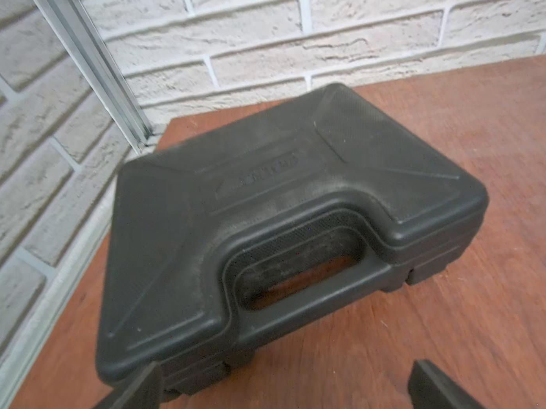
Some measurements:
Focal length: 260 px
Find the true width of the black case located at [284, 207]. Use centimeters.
23.0 centimeters
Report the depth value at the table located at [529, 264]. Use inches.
7.4 inches, roughly.
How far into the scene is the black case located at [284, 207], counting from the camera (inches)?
The depth is 6.9 inches.
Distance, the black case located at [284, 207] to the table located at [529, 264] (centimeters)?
Roughly 18.1 centimeters.
